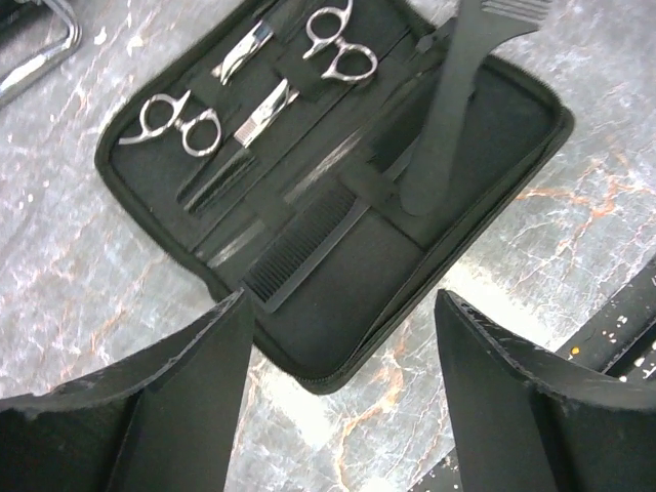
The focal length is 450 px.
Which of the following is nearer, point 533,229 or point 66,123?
point 533,229

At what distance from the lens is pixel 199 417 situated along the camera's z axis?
9.5 centimetres

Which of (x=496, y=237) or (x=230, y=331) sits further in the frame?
(x=496, y=237)

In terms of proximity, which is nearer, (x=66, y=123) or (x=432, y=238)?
(x=432, y=238)

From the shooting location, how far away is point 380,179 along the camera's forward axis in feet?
0.87

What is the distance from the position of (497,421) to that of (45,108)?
1.100ft

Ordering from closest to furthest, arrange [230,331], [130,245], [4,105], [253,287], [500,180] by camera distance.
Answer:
[230,331], [500,180], [253,287], [130,245], [4,105]

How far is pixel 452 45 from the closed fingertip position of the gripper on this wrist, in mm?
110

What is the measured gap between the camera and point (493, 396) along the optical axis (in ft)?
0.29

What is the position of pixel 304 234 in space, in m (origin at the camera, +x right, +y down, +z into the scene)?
(-0.013, -0.007, 0.266)

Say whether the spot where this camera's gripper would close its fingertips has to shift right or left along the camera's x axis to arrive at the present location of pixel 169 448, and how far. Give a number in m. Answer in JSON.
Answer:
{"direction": "left", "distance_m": 0.034}

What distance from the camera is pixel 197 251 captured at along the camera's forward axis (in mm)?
274

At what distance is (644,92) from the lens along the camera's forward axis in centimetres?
27.1

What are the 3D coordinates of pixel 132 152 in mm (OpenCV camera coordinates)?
(-121, -58, 282)

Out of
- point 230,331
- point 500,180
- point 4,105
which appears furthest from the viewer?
point 4,105

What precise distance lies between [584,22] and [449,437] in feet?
0.91

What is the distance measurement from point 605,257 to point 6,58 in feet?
1.35

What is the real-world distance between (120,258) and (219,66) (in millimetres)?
136

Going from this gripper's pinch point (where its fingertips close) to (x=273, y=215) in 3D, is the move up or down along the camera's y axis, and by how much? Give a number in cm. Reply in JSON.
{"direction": "up", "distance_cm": 3.7}

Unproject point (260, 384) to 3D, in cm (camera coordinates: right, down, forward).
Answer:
(-4.0, 8.2, 26.5)

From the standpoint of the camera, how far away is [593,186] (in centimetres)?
26.5

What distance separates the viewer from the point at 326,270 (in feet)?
0.86

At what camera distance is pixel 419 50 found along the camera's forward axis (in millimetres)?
276

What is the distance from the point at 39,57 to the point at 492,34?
28.8 centimetres

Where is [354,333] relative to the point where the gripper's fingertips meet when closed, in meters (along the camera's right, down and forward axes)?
(0.010, 0.031, 0.106)

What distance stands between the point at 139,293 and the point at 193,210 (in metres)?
0.06

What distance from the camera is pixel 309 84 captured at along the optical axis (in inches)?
10.77
